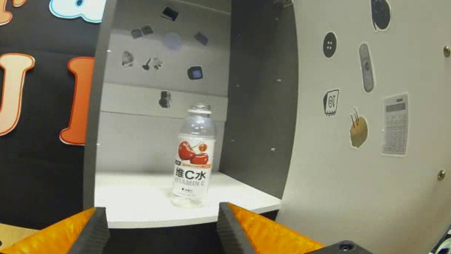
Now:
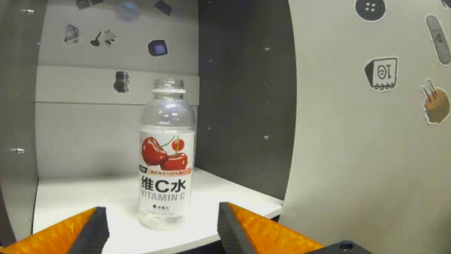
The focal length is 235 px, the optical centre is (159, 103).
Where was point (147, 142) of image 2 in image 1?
[182, 145]
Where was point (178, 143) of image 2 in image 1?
[203, 146]
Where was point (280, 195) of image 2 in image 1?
[279, 195]
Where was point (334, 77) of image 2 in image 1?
[320, 105]
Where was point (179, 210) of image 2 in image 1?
[199, 193]
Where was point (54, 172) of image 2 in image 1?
[111, 165]
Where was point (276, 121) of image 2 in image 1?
[280, 136]
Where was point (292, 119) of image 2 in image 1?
[290, 136]
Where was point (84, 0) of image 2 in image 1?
[137, 31]
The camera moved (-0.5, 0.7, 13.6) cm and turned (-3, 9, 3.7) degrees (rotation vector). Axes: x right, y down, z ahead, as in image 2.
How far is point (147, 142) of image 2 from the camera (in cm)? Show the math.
Match in image 1: (182, 145)
Lens distortion: too large to triangulate
Depth ≈ 25.6 cm
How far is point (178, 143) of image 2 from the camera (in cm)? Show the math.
Match in image 1: (203, 146)
Lens distortion: too large to triangulate
Depth ≈ 25.0 cm
